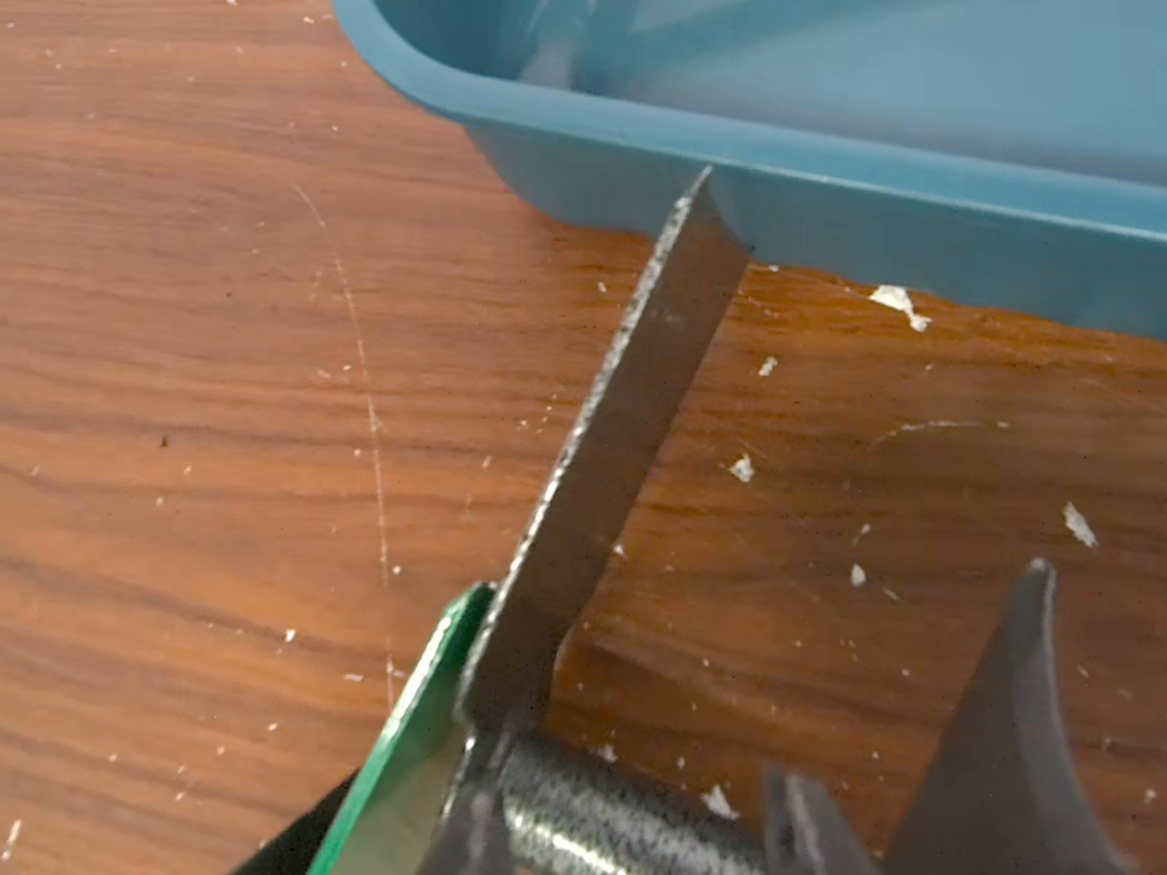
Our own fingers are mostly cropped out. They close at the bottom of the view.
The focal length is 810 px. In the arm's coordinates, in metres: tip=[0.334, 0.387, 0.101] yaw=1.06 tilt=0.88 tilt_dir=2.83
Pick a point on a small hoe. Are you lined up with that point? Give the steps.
Small hoe: at (621, 847)
Spot straight below the gripper: (725, 802)
Error right in the image ≈ -0.018 m
Error up in the image ≈ -0.007 m
Image right, in the arm's axes = (cos(yaw), sin(yaw)) = (cos(1.06), sin(1.06)) = (0.489, 0.872)
Image up, in the arm's axes = (-sin(yaw), cos(yaw)) = (-0.872, 0.489)
Move = error right × image right + error up × image up = -0.018 × (0.489, 0.872) + (-0.007) × (-0.872, 0.489) = (-0.003, -0.019) m
Target = tip + move = (0.334, 0.387) + (-0.003, -0.019) = (0.331, 0.368) m
Distance to move = √((-0.003)² + (-0.019)²) = 0.019 m
Lined up (within 0.02 m)? 0.019 < 0.02, so yes
